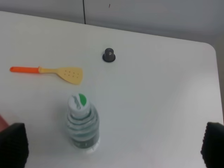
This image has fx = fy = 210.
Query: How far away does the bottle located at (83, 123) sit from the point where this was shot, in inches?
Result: It's roughly 13.2 inches from the lens.
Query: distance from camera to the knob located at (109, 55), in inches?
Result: About 21.7 inches.
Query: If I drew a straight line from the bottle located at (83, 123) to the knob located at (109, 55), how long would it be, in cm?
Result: My estimate is 25.7 centimeters.
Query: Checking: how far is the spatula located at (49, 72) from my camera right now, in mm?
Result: Depth: 528 millimeters.
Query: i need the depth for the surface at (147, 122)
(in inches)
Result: That's 19.3 inches.
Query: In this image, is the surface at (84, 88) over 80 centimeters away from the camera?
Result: No
